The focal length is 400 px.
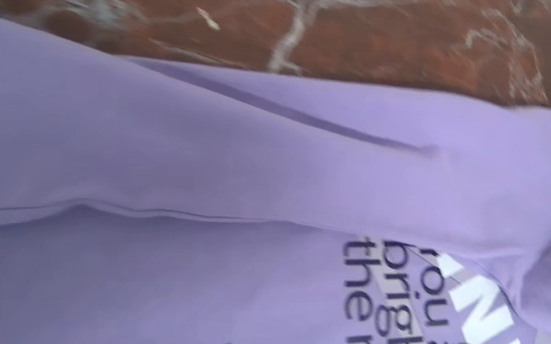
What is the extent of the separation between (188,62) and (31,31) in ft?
0.204

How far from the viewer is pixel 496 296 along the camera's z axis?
8.04 inches

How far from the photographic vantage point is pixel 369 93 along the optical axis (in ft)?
0.681

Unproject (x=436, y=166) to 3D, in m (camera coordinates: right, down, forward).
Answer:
(0.091, -0.003, 0.212)

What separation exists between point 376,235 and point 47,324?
13.7 centimetres

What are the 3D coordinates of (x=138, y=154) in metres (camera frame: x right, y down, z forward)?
(-0.056, -0.008, 0.184)

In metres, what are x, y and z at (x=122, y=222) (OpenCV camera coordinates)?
(-0.059, 0.018, 0.177)

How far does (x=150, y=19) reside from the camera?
20.0 centimetres

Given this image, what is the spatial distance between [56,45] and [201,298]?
11.8cm

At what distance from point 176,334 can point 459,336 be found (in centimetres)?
13.3

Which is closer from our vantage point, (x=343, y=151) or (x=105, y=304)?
(x=105, y=304)

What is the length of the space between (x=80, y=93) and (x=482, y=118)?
209 millimetres

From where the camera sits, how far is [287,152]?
197 mm

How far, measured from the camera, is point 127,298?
0.171m

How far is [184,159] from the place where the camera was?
18.8cm

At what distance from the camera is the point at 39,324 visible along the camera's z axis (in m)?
0.164

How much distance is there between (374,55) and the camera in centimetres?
22.5

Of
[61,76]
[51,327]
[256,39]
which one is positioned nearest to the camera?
[51,327]

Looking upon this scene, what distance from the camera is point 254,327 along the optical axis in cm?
17.7

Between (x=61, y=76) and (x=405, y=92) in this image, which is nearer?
(x=61, y=76)

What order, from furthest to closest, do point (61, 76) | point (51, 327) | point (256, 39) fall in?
point (256, 39) → point (61, 76) → point (51, 327)

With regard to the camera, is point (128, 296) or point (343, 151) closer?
point (128, 296)
